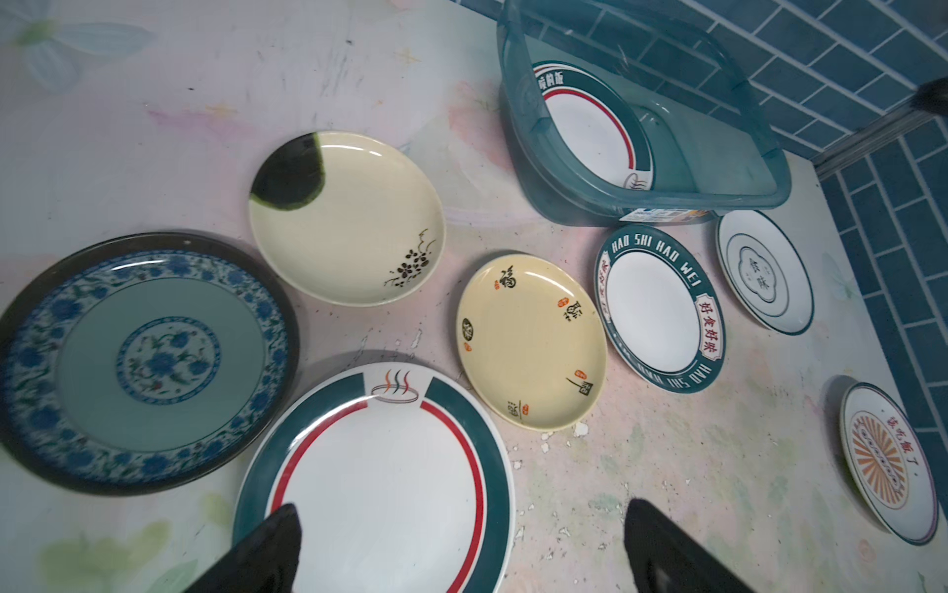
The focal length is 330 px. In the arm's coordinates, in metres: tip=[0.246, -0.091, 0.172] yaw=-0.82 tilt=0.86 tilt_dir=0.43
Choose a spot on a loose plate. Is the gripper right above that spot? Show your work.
Loose plate: at (385, 473)
Where the gripper would land: (385, 468)
Gap right in the image ≈ 0.000 m
Gap up in the image ≈ -0.003 m
Image right, in the arm's axes = (cos(yaw), sin(yaw)) = (cos(-0.82), sin(-0.82)) = (0.682, -0.731)
Image up, in the arm's axes = (-sin(yaw), cos(yaw)) = (0.731, 0.682)
Move = gap right × image right + gap up × image up = 0.000 × (0.682, -0.731) + (-0.003) × (0.731, 0.682) = (-0.002, -0.002) m
New position = tip + move = (0.246, -0.091) + (-0.002, -0.002) = (0.244, -0.093) m
Length of the move = √((-0.002)² + (-0.002)²) = 0.003 m
Lined up (within 0.02 m)? 0.003 < 0.02, so yes
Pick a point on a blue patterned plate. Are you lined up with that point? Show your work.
Blue patterned plate: at (148, 359)
Where the gripper would land: (385, 468)
Gap right in the image ≈ -0.154 m
Gap up in the image ≈ 0.063 m
Image right, in the arm's axes = (cos(yaw), sin(yaw)) = (cos(-0.82), sin(-0.82)) = (0.682, -0.731)
Image up, in the arm's axes = (-sin(yaw), cos(yaw)) = (0.731, 0.682)
Move = gap right × image right + gap up × image up = -0.154 × (0.682, -0.731) + 0.063 × (0.731, 0.682) = (-0.059, 0.156) m
New position = tip + move = (0.246, -0.091) + (-0.059, 0.156) = (0.187, 0.065) m
Length of the move = √((-0.059)² + 0.156²) = 0.167 m
Lined up (within 0.02 m)? 0.167 ≥ 0.02, so no
